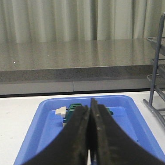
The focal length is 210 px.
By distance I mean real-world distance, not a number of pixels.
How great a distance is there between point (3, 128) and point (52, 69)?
0.244 metres

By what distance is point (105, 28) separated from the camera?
1.287 metres

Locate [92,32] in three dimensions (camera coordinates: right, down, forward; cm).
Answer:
(5.7, -30.3, 129.3)

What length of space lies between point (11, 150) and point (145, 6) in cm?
108.8

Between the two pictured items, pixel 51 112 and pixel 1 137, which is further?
pixel 51 112

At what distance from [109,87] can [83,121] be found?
2.125 feet

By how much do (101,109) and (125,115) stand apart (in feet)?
1.591

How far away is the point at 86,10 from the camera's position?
1238 mm

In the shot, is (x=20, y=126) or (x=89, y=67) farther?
(x=89, y=67)

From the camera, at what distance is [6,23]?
129.5cm

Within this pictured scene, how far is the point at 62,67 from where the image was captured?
721 millimetres

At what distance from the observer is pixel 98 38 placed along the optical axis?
1282 mm

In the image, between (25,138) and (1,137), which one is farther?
(1,137)

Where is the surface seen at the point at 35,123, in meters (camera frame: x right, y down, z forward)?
(-0.109, 0.094, 0.512)

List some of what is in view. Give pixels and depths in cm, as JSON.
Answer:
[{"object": "blue tray", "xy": [47, 119], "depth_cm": 57.9}]

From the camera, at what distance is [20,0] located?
1.237 metres

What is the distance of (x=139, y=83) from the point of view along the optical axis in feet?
2.403

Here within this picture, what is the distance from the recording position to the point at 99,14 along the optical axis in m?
1.237
